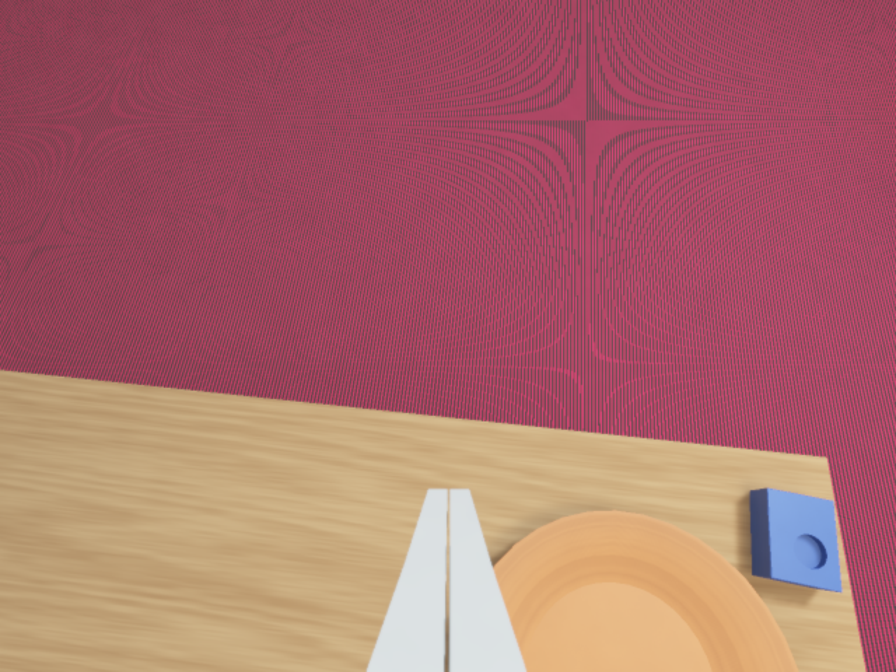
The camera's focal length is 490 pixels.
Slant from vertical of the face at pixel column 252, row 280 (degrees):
90
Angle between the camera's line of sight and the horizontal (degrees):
68
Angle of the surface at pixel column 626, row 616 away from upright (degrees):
90
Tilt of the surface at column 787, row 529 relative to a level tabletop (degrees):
0
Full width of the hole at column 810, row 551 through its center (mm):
24
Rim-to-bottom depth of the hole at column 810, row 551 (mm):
6
